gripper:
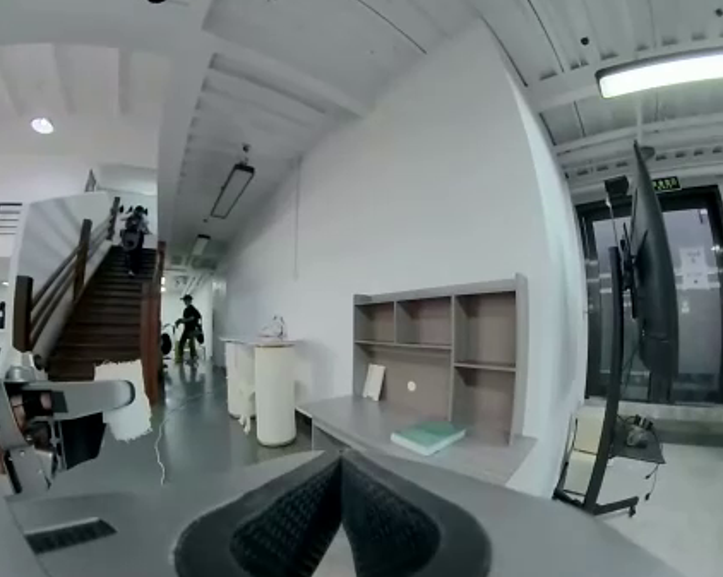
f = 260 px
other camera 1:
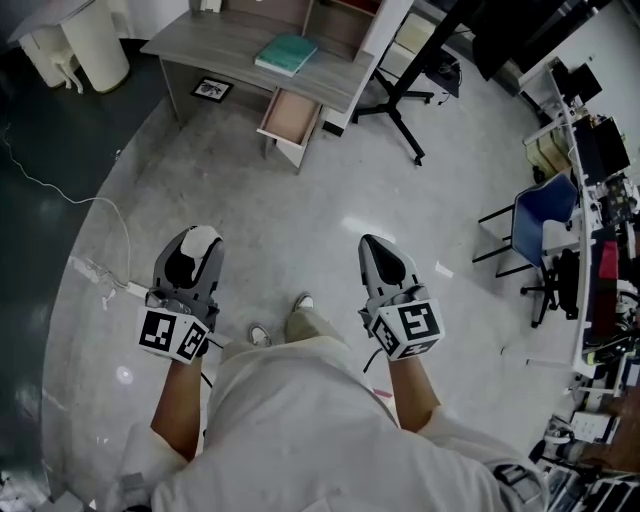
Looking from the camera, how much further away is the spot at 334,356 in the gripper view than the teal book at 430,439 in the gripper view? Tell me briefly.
Estimated 3.3 feet.

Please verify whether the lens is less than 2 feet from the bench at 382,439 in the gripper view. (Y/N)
N.

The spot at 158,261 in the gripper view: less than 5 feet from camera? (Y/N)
N.

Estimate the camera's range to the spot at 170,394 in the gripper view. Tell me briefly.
Close to 8.0 feet.

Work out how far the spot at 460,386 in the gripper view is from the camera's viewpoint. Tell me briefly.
Approximately 3.3 feet.

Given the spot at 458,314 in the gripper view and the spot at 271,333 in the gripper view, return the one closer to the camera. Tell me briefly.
That's the spot at 458,314 in the gripper view.

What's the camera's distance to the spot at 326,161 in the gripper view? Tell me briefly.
Roughly 7.2 feet from the viewpoint.

